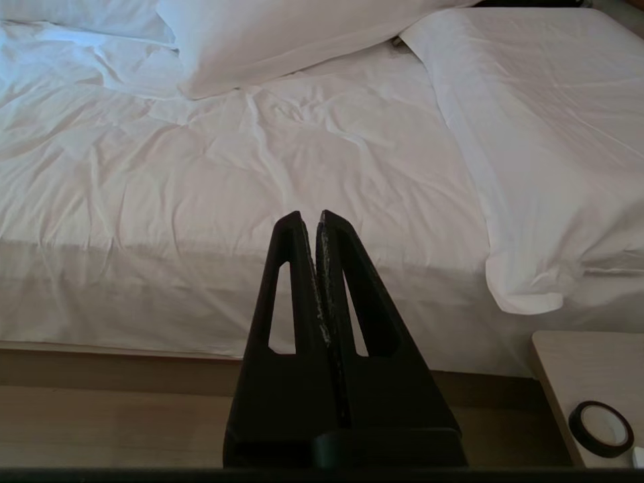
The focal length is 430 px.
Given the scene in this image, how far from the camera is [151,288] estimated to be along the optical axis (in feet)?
2.056

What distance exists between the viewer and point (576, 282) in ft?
2.030

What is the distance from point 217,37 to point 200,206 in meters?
0.448

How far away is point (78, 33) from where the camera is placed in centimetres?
110.4

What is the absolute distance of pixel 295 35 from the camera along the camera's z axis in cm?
94.7

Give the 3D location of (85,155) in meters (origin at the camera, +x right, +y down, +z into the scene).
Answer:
(-0.407, -0.147, 0.709)

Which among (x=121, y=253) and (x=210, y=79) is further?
(x=210, y=79)

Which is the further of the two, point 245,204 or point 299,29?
point 299,29

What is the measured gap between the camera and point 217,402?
0.993 meters

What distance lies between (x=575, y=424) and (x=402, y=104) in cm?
62.9

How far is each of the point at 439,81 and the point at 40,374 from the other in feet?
3.717

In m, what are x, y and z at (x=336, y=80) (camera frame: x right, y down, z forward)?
(0.028, -0.356, 0.967)

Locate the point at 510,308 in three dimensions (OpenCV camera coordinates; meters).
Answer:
(0.237, 0.085, 0.574)

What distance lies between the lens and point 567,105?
0.737 meters

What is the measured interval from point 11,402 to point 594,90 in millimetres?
1387

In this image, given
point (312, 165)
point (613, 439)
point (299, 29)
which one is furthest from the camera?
point (299, 29)

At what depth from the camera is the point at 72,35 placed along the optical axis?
1097 mm

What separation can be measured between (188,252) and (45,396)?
0.715 meters

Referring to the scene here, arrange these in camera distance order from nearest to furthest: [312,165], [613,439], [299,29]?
[613,439], [312,165], [299,29]

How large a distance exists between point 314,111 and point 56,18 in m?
0.855

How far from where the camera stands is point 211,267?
61.3cm

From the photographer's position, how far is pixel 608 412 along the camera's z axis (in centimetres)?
54.7

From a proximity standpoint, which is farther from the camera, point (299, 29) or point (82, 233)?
point (299, 29)
